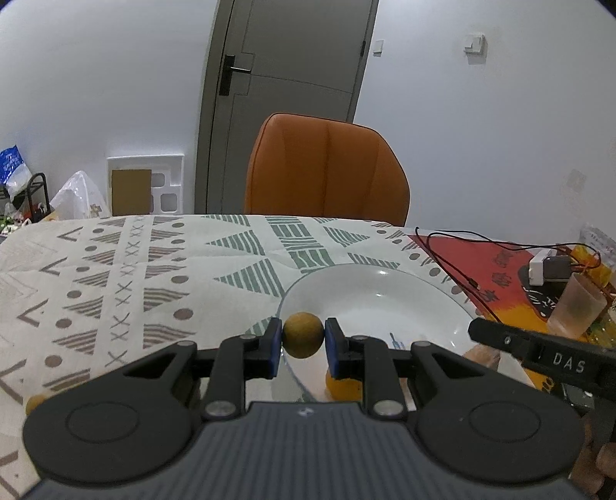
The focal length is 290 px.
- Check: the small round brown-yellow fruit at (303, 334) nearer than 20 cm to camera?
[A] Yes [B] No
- [A]
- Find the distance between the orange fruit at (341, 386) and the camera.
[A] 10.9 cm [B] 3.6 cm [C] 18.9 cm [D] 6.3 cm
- [C]
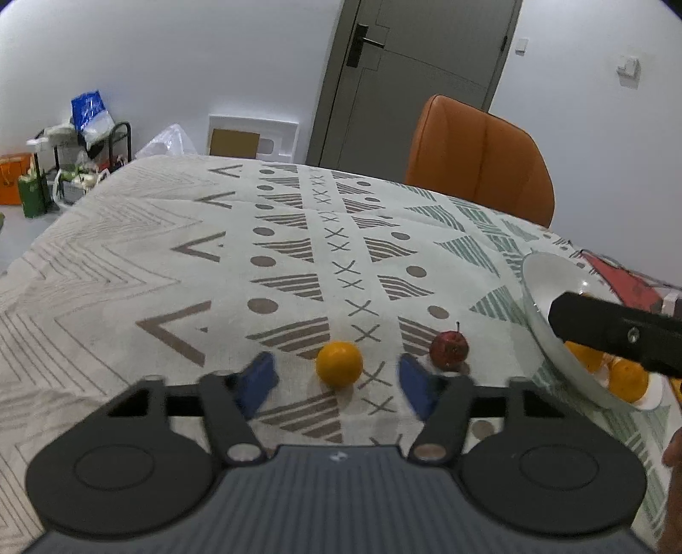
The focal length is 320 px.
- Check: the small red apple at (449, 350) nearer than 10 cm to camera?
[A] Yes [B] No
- [B]
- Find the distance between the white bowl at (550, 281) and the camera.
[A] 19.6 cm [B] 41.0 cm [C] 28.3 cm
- [C]
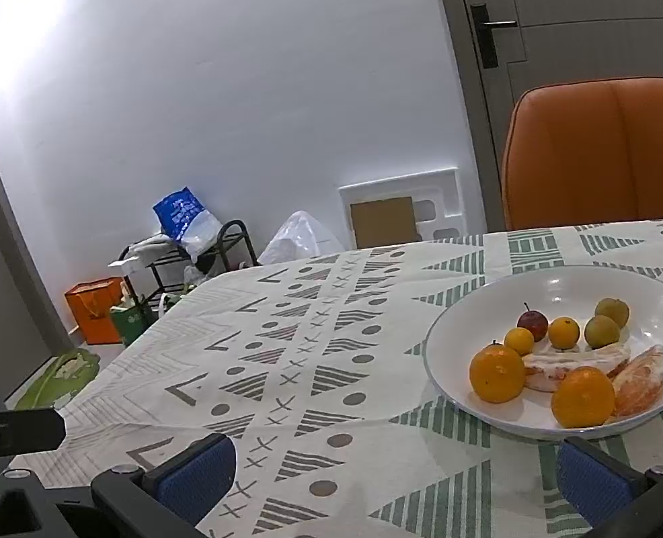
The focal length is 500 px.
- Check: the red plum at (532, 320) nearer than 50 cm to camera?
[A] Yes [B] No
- [A]
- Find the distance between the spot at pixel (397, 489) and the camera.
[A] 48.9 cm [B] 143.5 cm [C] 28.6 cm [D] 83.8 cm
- [C]
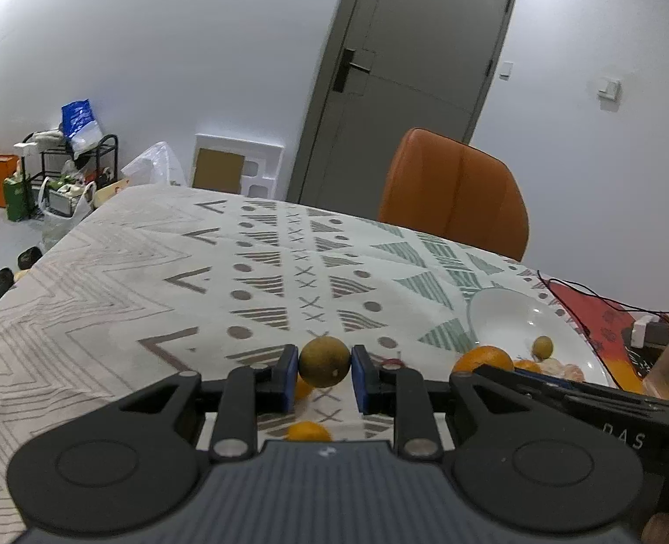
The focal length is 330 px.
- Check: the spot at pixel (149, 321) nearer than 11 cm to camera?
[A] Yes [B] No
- [B]
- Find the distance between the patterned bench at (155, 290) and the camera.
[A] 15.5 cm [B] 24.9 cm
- [B]
